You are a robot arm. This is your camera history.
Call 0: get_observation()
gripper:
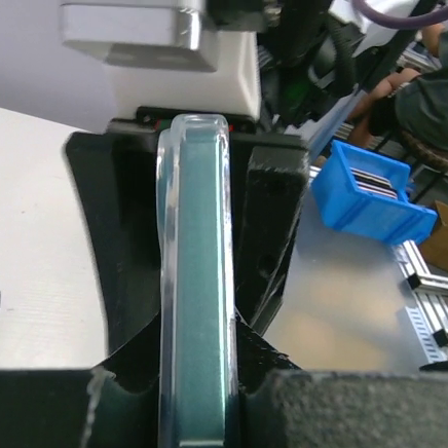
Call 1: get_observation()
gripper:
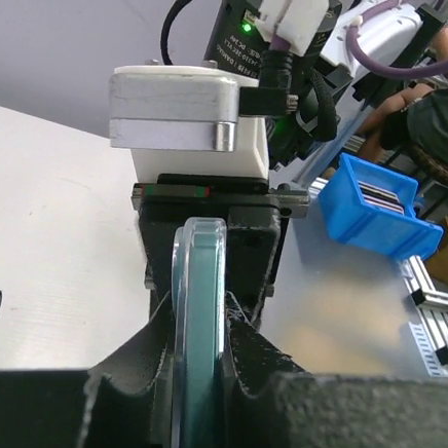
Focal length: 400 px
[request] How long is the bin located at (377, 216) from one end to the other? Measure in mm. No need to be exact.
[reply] Roughly 262 mm
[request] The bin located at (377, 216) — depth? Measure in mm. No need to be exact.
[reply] Roughly 769 mm
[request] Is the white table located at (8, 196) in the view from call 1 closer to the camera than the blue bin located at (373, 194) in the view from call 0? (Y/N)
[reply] Y
